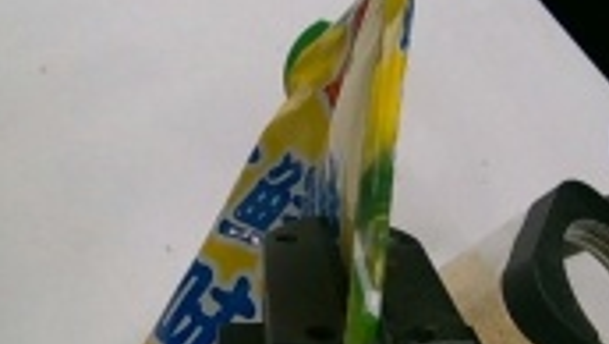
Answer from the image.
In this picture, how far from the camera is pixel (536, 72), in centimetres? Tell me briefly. 49.7 cm, roughly.
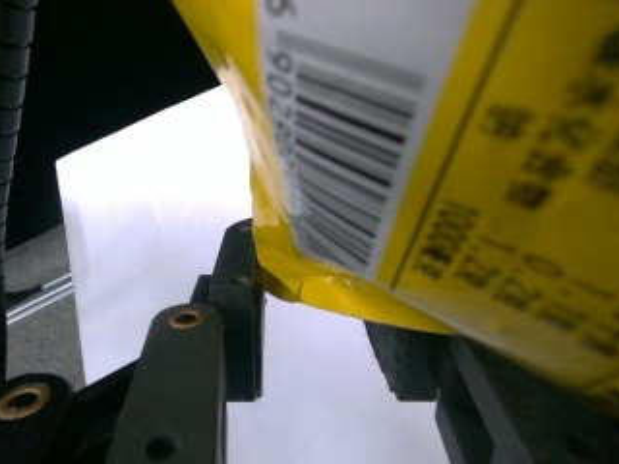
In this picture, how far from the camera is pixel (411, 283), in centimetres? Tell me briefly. 5.9 cm, roughly.
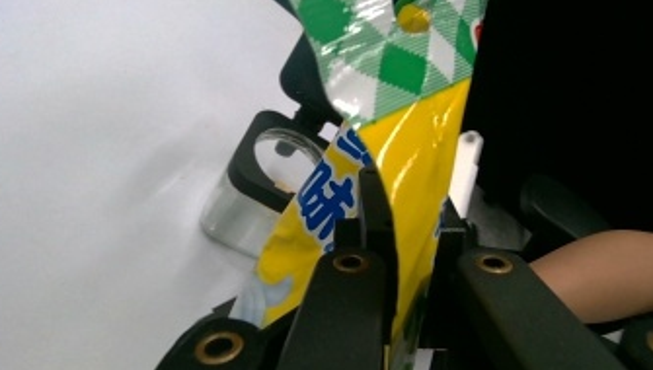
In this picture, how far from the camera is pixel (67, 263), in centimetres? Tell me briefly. 26.7 cm, roughly.
